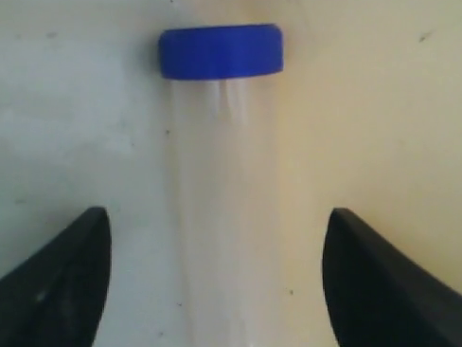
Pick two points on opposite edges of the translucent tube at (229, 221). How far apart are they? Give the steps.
Physical size ≈ 3.1 cm
Edges: (182, 223), (278, 220)
Apparent size = √((278 − 182)² + (223 − 220)²) = 96 px
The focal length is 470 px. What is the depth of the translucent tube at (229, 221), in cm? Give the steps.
Distance from the camera = focal length × physical size ÷ apparent size = 470 × 3.1 ÷ 96 = 15.2 cm
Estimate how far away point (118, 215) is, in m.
0.13
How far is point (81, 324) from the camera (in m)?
0.10
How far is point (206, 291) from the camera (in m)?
0.14
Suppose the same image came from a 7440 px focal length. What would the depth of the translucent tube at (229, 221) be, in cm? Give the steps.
Distance from the camera = focal length × physical size ÷ apparent size = 7440 × 3.1 ÷ 96 = 240.2 cm
